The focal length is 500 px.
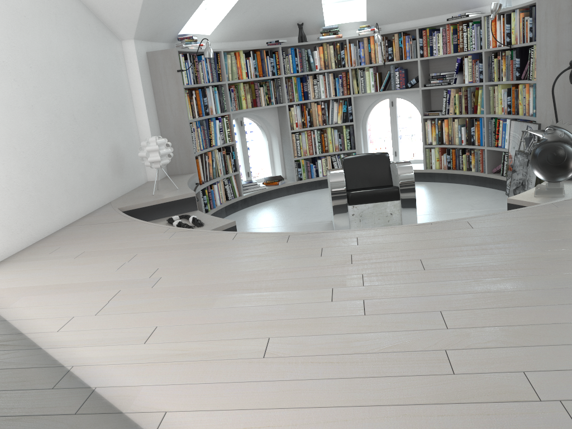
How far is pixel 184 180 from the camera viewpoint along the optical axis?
517 cm

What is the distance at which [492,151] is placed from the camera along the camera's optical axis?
6084 mm

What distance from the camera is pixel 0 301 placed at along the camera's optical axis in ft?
7.96

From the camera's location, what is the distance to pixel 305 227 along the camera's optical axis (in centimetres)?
544

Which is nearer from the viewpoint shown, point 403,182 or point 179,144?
point 403,182

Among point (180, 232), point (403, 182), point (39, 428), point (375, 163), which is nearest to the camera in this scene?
point (39, 428)

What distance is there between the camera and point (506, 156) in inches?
227

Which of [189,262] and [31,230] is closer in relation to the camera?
[189,262]

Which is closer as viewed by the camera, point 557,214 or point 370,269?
point 370,269

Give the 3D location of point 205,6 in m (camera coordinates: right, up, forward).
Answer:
(-1.00, 2.38, 6.12)

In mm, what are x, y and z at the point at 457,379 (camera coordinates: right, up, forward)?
(488, -511, 1406)

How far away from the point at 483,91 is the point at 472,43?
58 cm

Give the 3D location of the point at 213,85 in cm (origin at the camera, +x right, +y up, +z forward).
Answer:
(-91, 143, 619)

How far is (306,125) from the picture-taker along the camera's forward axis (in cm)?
701

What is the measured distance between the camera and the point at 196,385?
60.3 inches

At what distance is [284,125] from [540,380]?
5.91 m

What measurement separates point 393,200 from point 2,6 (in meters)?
3.57

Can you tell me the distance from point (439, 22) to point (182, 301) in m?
5.73

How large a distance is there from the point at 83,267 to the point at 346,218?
2740 mm

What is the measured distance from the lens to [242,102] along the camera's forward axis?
6.53 meters

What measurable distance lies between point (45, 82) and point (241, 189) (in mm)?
3148

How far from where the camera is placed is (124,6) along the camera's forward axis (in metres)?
4.47

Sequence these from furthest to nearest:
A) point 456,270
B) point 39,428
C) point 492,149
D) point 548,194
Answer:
point 492,149 → point 548,194 → point 456,270 → point 39,428
